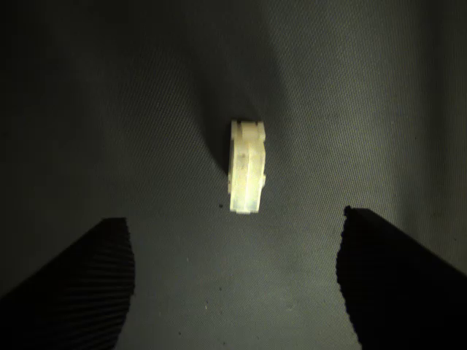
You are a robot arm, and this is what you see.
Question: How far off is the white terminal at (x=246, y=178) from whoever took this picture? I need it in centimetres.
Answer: Its depth is about 15.3 centimetres.

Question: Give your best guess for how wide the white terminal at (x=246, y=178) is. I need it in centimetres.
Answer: About 1.2 centimetres.

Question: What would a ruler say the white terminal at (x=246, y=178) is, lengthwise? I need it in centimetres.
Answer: It's about 3.3 centimetres long.

